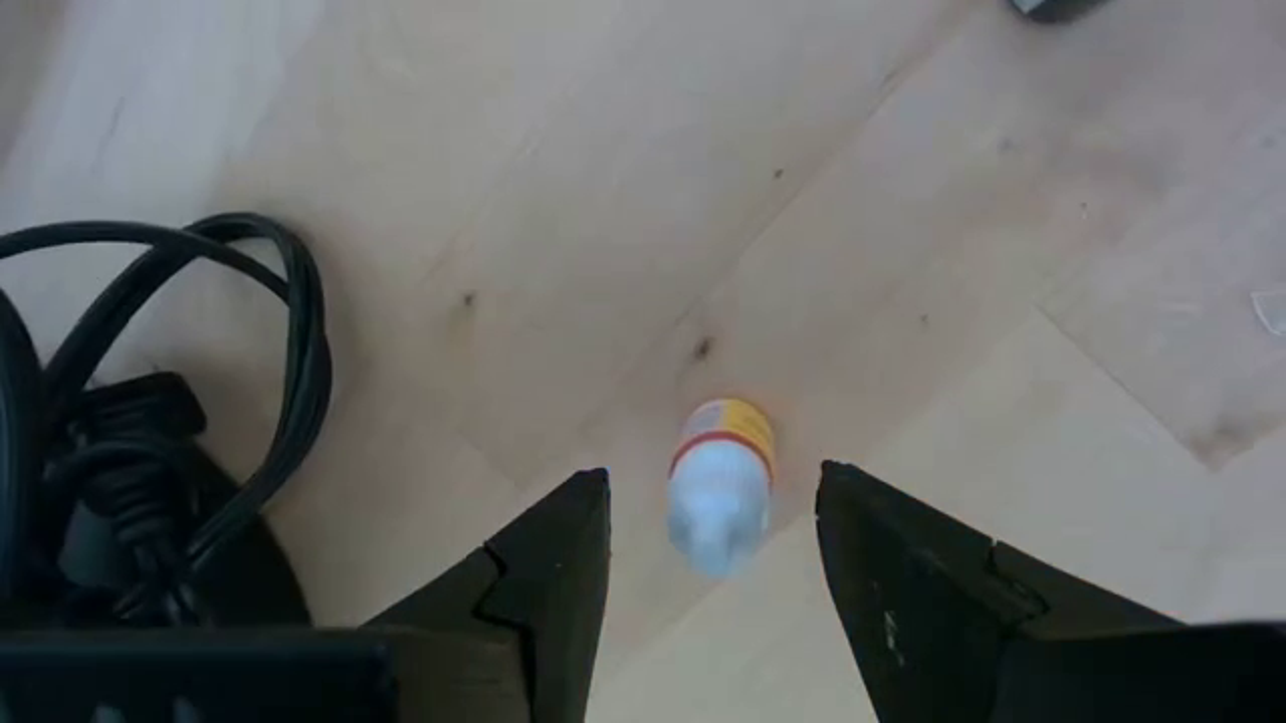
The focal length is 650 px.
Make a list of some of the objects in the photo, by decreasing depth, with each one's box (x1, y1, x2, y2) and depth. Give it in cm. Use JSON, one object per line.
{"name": "coiled black cable", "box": [0, 213, 332, 625], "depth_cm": 12.5}
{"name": "small white bottle", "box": [667, 398, 774, 576], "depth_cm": 10.6}

